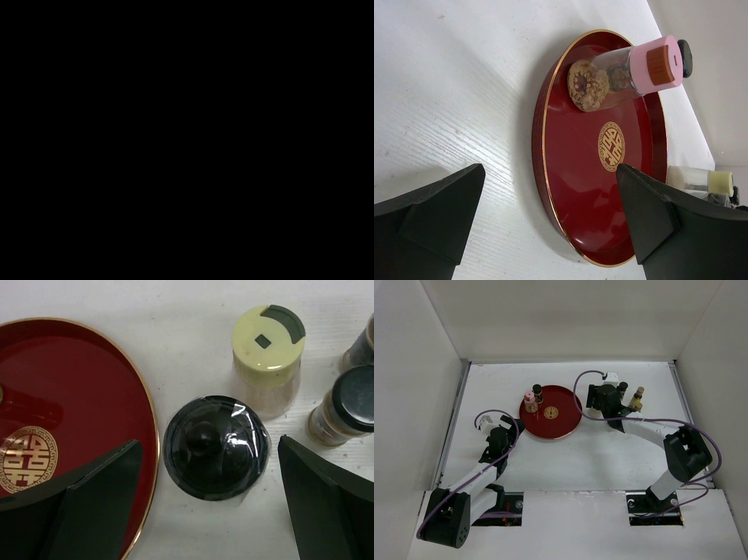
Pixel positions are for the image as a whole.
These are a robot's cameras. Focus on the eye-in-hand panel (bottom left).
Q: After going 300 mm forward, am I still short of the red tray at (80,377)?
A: nope
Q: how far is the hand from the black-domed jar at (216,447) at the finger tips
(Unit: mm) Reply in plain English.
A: Right now, the black-domed jar at (216,447) is 10 mm from the gripper tips.
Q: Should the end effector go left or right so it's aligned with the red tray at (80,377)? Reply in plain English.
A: In the photo, the red tray at (80,377) is found to the left of the gripper.
